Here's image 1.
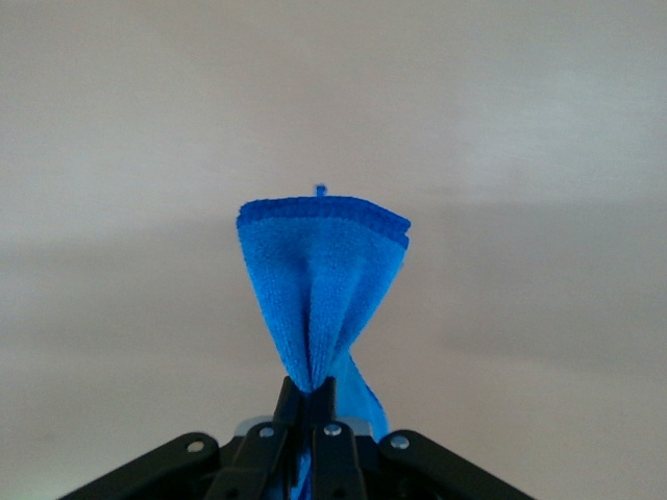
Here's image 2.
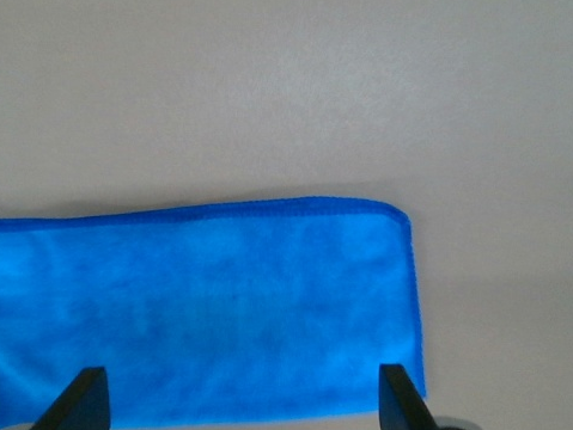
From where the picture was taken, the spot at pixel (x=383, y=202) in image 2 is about three hundred thirteen millimetres away.
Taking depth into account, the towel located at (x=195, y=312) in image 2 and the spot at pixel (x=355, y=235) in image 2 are one hundred nineteen millimetres apart.
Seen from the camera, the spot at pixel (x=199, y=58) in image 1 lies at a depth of four hundred twelve millimetres.
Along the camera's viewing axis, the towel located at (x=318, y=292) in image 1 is one hundred fifty millimetres out.
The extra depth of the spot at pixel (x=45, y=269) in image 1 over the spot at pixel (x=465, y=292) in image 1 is ninety-seven millimetres.
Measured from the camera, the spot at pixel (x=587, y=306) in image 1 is three hundred sixty-one millimetres away.
